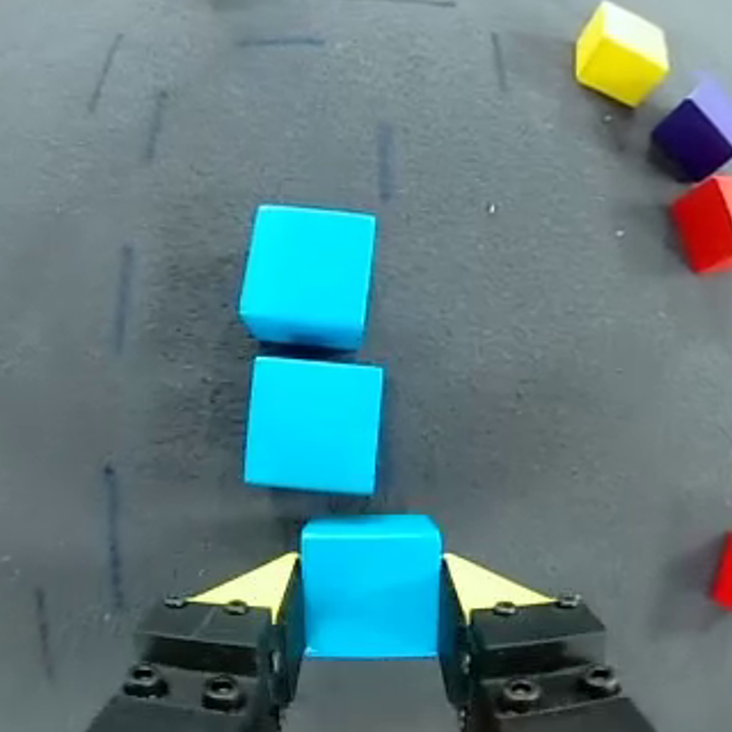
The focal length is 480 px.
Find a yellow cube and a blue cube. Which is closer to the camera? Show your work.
Yellow cube: pixel (618, 46), depth ~ 13.4 cm
Blue cube: pixel (309, 264), depth ~ 11.3 cm
Comparison: 11.3 < 13.4
Closer: blue cube
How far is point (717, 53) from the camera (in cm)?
17.9
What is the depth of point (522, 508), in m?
0.14
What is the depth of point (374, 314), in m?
0.14
